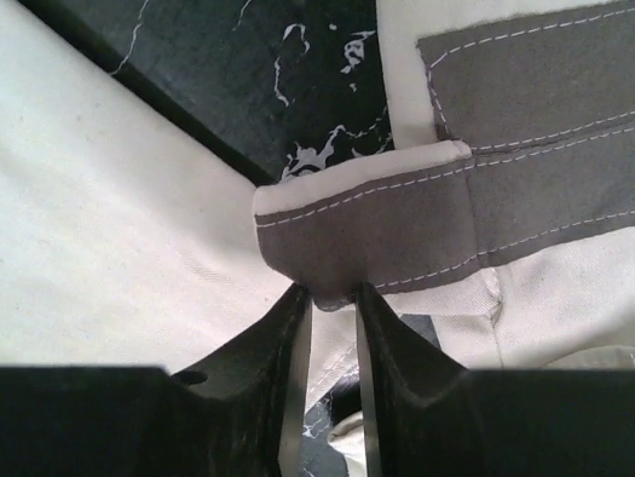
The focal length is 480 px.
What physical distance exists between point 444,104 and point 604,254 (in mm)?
82

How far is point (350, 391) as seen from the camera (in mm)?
186

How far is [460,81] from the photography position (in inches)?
5.45

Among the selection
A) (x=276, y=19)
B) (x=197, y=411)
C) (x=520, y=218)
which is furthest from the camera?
(x=520, y=218)

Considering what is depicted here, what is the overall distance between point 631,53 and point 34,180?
7.10 inches

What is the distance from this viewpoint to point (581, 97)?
0.141m

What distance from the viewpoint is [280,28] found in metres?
0.134

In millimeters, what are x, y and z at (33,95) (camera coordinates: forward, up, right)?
(129, 39, -77)

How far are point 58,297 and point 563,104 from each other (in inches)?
6.68

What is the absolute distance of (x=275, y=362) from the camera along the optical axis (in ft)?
0.277

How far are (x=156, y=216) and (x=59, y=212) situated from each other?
0.092ft

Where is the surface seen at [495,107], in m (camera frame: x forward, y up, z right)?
(0.140, 0.040, 0.054)

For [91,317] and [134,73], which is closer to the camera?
[134,73]

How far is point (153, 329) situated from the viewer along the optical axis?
162 mm

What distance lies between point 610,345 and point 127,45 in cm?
19.4

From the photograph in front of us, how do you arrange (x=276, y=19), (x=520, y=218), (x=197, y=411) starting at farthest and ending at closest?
(x=520, y=218)
(x=276, y=19)
(x=197, y=411)

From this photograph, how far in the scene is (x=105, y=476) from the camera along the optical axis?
0.030m

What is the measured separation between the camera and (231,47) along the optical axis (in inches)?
5.31

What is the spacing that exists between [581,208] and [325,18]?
103 mm

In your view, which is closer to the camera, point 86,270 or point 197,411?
point 197,411

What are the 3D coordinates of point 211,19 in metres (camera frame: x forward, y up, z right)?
(0.132, 0.061, -0.030)

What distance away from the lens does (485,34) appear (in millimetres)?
135
